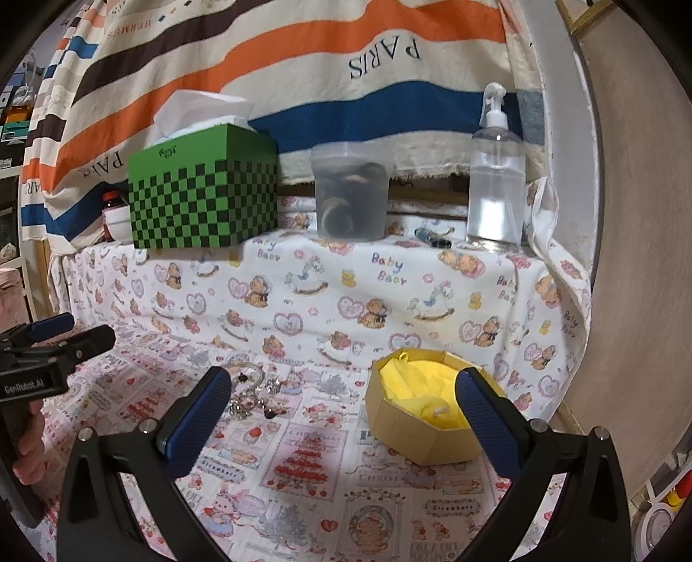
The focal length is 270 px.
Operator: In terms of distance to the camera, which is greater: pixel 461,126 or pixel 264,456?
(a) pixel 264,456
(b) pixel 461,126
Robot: (b) pixel 461,126
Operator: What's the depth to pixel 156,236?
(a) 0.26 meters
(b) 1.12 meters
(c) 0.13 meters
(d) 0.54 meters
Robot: (a) 0.26 meters
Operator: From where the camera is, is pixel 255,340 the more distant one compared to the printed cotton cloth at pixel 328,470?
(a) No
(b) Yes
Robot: (b) Yes
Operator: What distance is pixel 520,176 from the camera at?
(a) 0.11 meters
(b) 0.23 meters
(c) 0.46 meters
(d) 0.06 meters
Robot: (b) 0.23 meters
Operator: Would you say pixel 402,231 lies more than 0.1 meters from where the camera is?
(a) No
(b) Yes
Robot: (b) Yes
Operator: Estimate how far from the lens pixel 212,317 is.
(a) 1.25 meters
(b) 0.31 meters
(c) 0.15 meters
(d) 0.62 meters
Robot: (b) 0.31 meters
